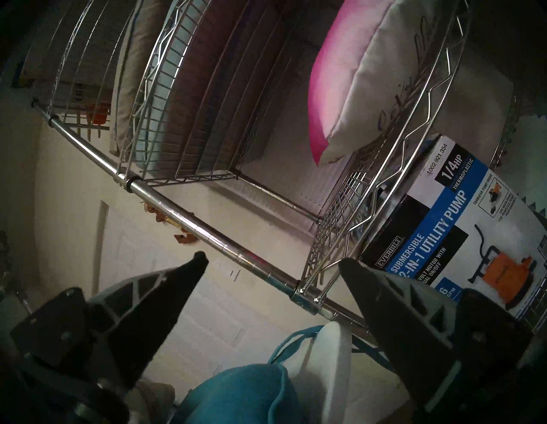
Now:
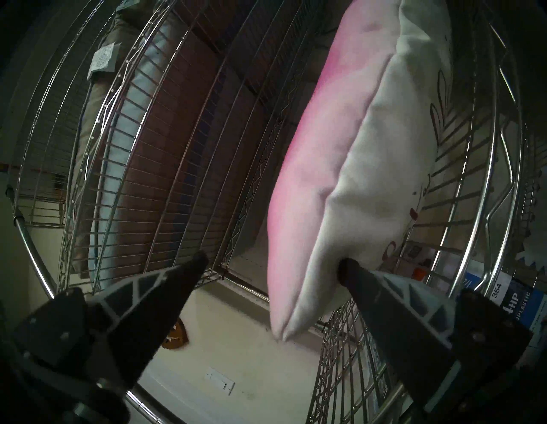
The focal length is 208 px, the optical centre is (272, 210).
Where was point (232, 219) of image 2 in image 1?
[247, 126]
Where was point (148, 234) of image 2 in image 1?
[188, 122]
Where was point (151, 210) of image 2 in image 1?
[192, 100]
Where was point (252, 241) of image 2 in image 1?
[260, 153]
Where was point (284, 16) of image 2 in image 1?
out of view
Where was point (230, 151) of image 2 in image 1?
[253, 59]
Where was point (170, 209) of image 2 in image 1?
[205, 103]
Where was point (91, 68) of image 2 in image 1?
out of view
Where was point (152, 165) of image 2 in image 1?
[198, 61]
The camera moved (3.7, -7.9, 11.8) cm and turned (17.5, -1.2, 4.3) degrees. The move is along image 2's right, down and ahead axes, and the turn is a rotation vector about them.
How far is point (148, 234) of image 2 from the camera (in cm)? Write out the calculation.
Same point in image 1: (188, 122)
Lens distortion: too large to triangulate
Depth ≈ 34.4 cm
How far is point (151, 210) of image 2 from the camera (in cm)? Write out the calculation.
Same point in image 1: (192, 100)
Lens distortion: too large to triangulate
Depth ≈ 33.2 cm
